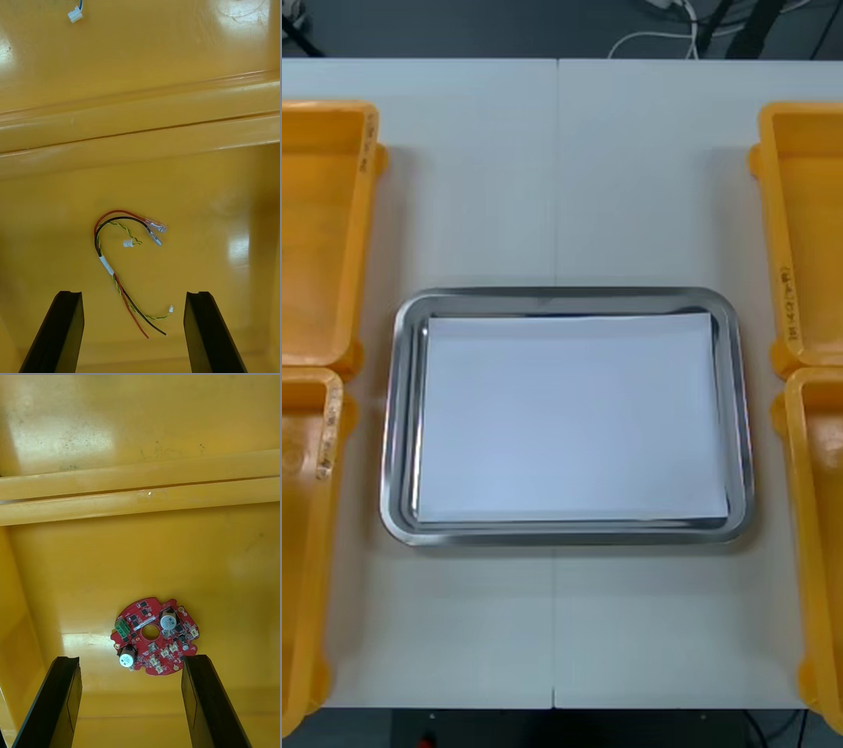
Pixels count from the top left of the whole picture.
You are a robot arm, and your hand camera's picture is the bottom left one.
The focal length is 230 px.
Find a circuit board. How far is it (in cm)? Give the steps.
Location: (154, 636)
Edges: (114, 632), (192, 640)
Size in the image = sqrt((192 - 114)**2 + (640 - 632)**2) = 78 px
Actual size ~ 8.4 cm
Depth = focal length * actual size / size in the image = 230 * 8.4 / 78 = 24.8 cm
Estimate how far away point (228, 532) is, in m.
0.218
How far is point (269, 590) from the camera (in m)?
0.234
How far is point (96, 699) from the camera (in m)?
0.294
